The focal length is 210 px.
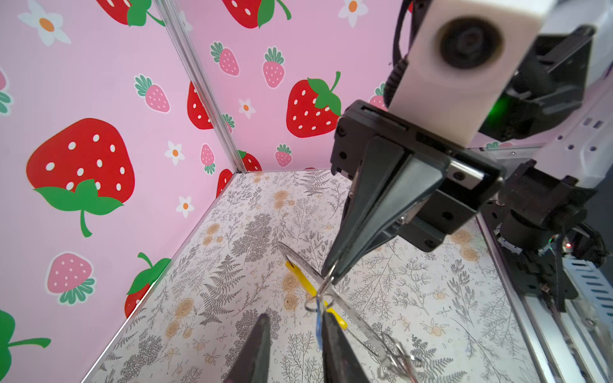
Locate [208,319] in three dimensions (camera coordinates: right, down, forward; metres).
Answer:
(-0.180, 0.225, 0.435)

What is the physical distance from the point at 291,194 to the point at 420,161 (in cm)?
54.5

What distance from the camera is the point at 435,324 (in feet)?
1.12

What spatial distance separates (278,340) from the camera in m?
0.38

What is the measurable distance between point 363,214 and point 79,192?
56.0 centimetres

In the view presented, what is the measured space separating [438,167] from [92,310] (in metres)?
0.64

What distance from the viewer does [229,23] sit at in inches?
22.41

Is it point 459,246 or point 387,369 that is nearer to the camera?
point 387,369

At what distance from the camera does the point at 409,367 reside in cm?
30.5

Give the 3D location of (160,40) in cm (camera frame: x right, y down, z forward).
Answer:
(-36.7, -40.5, 57.8)

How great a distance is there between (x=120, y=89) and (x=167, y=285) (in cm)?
44.1

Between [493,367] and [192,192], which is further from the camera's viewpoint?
[192,192]

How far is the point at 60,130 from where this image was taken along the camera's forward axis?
400mm

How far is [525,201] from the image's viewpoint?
31.9cm

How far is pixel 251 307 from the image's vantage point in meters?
0.43

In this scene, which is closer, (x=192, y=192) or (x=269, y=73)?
(x=269, y=73)

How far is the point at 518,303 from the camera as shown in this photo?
1.100ft

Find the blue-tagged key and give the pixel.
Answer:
(318,320)
